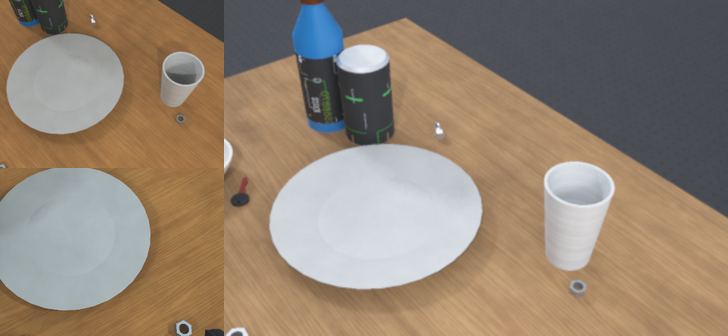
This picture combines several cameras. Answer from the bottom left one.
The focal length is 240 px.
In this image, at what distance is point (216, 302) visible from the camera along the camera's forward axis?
0.347 metres

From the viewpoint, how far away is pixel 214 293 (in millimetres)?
351

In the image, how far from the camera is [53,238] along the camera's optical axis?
362mm

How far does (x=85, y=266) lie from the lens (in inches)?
13.71

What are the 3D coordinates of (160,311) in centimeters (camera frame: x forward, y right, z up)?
(33.5, 6.6, -8.1)

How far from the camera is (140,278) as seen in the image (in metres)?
0.352

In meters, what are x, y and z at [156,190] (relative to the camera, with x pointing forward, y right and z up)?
(0.418, 0.075, 0.105)

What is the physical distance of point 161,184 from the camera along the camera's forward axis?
42.4cm

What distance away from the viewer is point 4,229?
0.353 meters

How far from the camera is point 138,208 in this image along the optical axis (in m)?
0.382

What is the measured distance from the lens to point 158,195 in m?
0.414

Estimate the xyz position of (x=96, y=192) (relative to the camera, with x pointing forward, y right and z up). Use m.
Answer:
(0.397, -0.026, 0.100)
